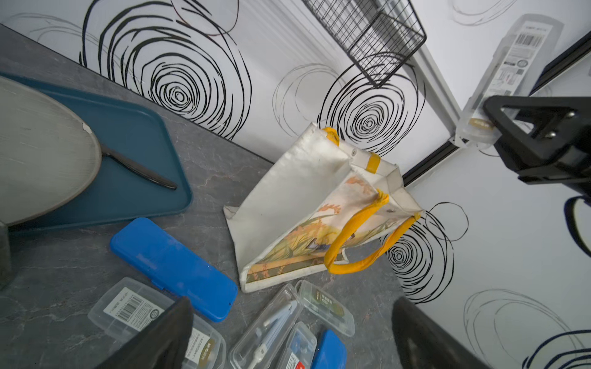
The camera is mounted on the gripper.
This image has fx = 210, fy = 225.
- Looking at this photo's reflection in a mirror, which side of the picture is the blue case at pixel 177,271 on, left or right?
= right
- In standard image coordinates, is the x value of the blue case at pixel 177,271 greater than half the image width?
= no
